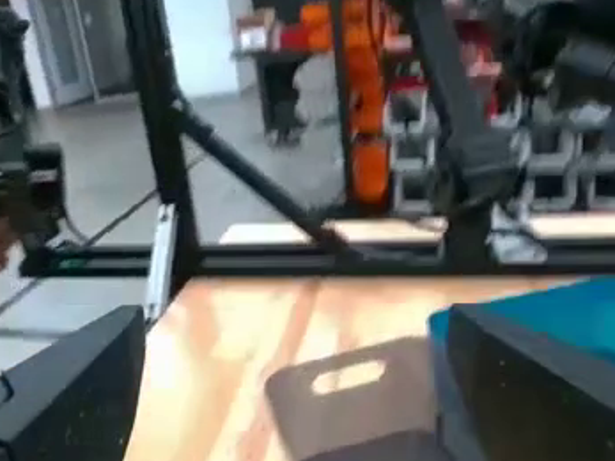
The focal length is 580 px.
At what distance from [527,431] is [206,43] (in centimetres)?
507.8

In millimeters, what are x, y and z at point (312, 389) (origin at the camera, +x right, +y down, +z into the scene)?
(2, 119, 437)

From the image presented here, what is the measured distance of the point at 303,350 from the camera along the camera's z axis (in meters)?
0.59

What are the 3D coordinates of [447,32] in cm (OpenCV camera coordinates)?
(15.2, -21.8, 65.5)

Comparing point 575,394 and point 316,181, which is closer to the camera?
point 575,394

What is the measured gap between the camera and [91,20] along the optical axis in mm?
4724

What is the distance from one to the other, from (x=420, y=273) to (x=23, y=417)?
0.67 meters

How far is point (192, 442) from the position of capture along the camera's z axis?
47.6 cm

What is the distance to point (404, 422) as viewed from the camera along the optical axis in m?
0.47

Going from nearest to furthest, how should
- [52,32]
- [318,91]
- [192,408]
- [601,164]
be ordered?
[192,408] < [601,164] < [318,91] < [52,32]

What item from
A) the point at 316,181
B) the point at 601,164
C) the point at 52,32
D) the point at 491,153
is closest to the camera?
the point at 491,153

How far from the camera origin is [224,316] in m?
0.67

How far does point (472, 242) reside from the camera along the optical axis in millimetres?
694

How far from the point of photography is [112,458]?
86 millimetres

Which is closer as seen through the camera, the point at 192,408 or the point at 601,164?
the point at 192,408

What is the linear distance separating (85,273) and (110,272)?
45 mm

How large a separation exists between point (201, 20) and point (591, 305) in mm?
4727

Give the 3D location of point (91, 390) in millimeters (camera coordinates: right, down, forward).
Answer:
(-30, 22, 76)

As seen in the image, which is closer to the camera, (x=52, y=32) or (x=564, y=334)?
(x=564, y=334)

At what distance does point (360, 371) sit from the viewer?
44.6 centimetres

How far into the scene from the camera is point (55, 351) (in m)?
0.08

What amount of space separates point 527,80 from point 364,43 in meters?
2.05

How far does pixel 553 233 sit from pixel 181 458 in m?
0.53
